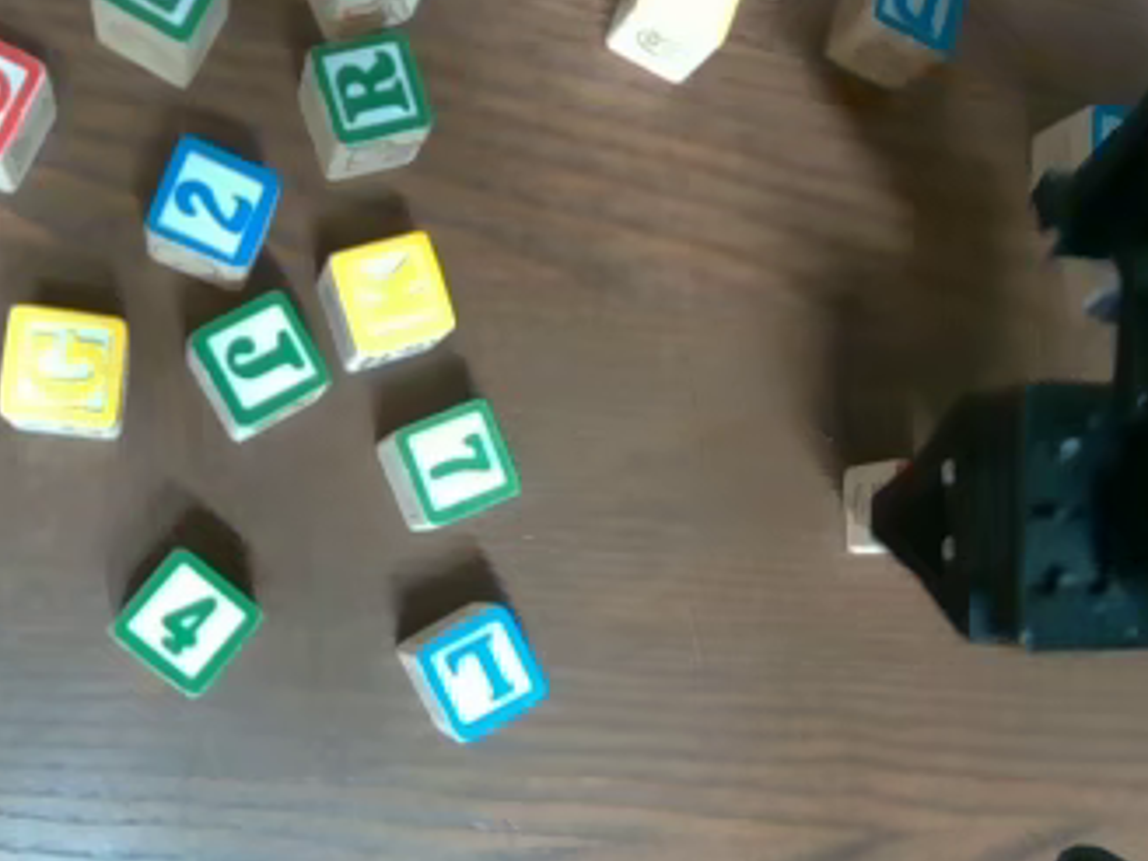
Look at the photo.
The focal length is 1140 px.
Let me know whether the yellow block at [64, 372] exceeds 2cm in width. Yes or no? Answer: Yes.
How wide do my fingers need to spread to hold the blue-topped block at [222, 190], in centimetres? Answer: 3.1cm.
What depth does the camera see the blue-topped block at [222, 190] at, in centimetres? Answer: 31.5cm.
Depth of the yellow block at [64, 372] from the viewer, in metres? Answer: 0.302m.
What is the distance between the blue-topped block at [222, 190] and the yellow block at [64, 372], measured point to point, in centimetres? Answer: 6.6cm.
